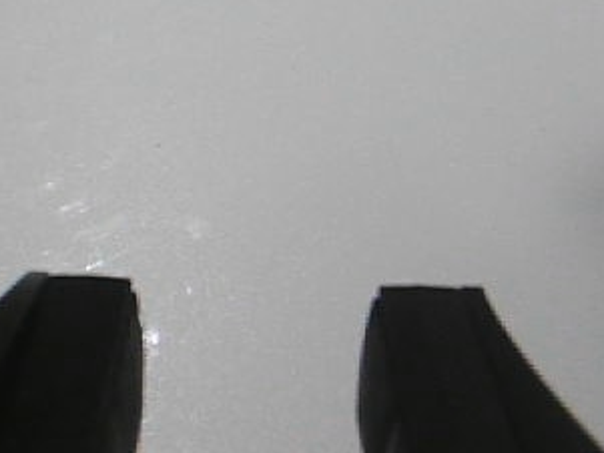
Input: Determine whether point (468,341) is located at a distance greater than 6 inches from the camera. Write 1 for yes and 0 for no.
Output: 0
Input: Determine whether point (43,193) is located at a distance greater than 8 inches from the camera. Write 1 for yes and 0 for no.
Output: 1
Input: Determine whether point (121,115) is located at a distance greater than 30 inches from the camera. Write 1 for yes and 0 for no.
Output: 0
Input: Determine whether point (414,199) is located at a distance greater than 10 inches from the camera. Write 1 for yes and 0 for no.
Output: 1
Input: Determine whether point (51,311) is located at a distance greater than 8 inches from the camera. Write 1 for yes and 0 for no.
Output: 0
